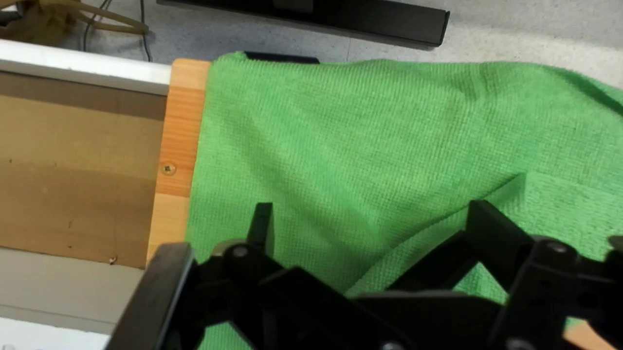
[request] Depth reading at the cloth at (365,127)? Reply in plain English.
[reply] It's 8.2 inches away.
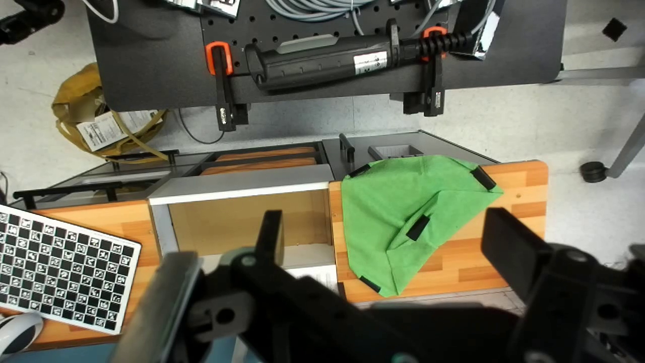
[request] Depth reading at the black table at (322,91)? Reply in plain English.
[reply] It's 25.9 inches away.
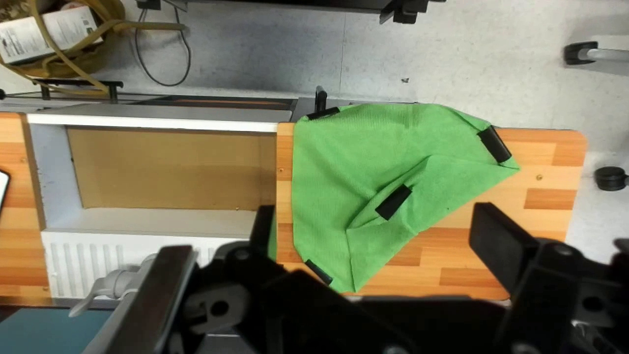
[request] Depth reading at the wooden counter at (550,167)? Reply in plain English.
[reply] It's 18.9 inches away.
